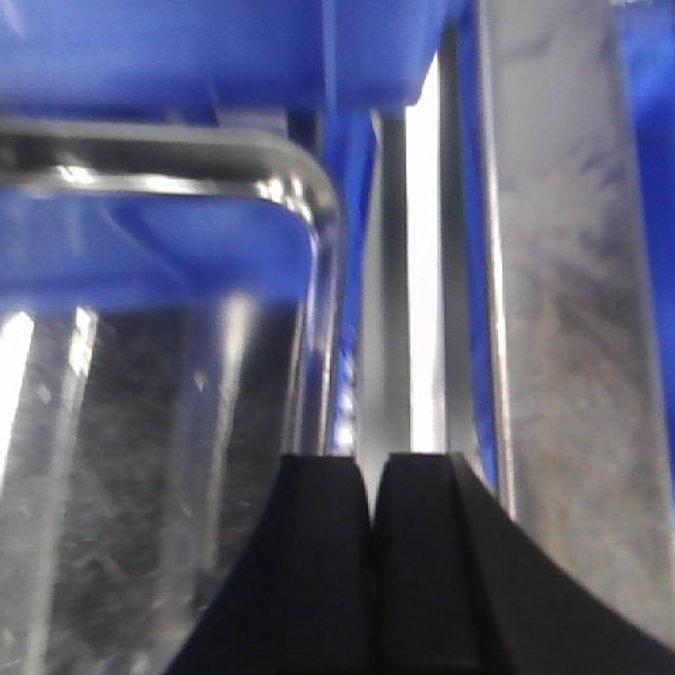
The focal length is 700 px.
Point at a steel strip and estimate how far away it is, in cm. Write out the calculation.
Location: (559, 321)
Edges: (505, 329), (652, 316)
Apparent size = √((652 − 505)² + (329 − 316)²) = 148 px
Physical size ≈ 3.9 cm
Distance from the camera = focal length × physical size / apparent size = 700 × 3.9 / 148 = 18.4 cm
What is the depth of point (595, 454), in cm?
18.4
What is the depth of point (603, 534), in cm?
18.1
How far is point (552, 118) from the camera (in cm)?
21.0
